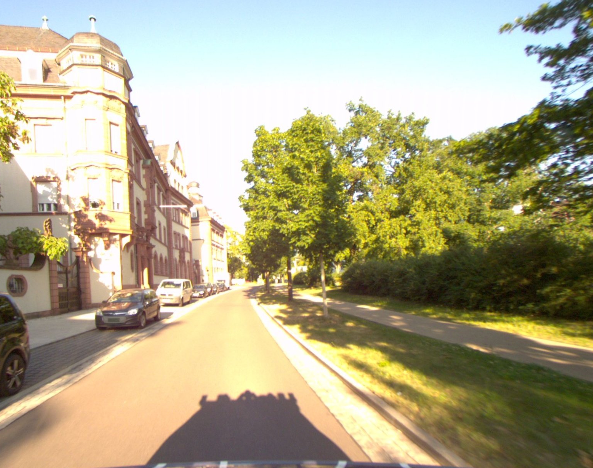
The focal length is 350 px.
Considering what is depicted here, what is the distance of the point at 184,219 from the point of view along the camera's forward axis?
55747 mm

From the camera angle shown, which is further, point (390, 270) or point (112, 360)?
point (390, 270)

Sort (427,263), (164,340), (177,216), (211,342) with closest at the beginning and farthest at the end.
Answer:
1. (211,342)
2. (164,340)
3. (427,263)
4. (177,216)

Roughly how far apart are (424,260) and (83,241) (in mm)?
19450

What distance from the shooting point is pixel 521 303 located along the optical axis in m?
11.8

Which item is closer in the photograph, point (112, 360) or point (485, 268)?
point (112, 360)

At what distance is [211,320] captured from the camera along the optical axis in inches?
570

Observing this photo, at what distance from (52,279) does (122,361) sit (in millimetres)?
12472

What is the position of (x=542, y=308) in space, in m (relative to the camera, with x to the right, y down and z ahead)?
(6.47, 2.13, 10.97)

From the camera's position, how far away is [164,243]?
43310 mm

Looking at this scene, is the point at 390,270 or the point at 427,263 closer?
the point at 427,263

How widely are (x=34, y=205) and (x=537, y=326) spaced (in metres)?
26.8

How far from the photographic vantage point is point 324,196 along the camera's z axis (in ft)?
38.2

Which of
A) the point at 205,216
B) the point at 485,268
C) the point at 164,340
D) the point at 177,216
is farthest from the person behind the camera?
the point at 205,216

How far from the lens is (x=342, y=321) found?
11.4 m

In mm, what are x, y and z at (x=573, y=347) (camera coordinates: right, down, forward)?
(4619, 2014, 6946)

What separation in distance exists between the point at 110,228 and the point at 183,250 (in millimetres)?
30943

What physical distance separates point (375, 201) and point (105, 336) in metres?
23.4

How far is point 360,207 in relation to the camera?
31.2 metres

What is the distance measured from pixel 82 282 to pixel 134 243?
19.3 feet

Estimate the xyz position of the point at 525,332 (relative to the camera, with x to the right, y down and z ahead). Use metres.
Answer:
(4.72, 2.17, 8.44)

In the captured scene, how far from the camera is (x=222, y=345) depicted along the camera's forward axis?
28.9ft

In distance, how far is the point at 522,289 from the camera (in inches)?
446
